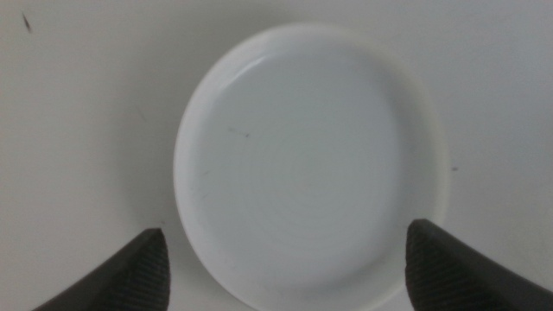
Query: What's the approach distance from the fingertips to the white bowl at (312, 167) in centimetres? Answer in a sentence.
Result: Looking down the gripper's axis, the fingertips are behind the white bowl at (312, 167) by 13.9 cm.
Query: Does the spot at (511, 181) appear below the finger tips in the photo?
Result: No.
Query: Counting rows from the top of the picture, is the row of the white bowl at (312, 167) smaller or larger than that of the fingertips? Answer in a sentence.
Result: The row number is smaller for the white bowl at (312, 167).
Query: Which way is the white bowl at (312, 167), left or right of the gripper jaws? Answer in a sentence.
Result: With respect to the fingers, the white bowl at (312, 167) is located on the right.
